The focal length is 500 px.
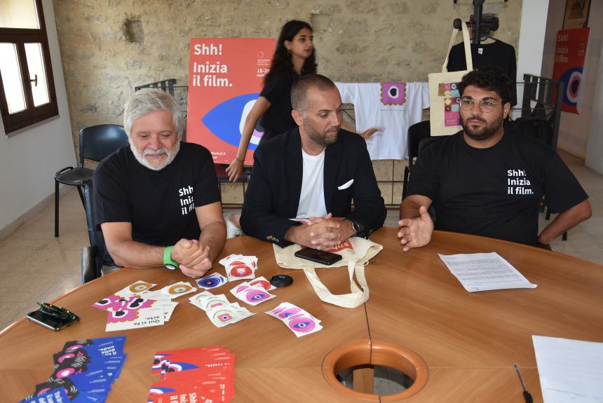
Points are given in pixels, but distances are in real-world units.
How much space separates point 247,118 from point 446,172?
5.05 feet

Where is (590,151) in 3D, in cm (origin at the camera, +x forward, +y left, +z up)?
(633, -367, 64)

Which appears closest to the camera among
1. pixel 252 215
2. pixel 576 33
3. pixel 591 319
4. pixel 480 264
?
pixel 591 319

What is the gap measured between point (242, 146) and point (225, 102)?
152 cm

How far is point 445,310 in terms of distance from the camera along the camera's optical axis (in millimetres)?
1536

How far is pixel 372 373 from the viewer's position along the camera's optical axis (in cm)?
182

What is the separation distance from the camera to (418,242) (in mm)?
1984

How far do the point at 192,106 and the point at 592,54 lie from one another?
204 inches

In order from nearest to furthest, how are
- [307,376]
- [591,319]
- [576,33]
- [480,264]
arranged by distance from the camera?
[307,376] < [591,319] < [480,264] < [576,33]

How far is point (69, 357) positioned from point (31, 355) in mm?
114

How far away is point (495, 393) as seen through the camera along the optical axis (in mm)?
1171

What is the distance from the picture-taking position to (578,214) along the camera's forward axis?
228cm

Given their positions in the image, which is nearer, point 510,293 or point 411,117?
point 510,293

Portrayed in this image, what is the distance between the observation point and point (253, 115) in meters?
3.38

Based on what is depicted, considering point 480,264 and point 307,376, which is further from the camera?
point 480,264

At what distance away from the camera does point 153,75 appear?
214 inches

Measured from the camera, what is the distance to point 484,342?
1.37m

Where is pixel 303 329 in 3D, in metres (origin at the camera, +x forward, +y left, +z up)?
(1.43, -0.01, -0.37)

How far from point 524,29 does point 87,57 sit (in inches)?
182

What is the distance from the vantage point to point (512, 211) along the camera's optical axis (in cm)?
238

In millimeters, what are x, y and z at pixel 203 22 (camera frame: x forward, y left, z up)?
(5227, 1026, 1884)

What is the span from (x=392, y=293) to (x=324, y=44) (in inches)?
159

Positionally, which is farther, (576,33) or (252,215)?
(576,33)
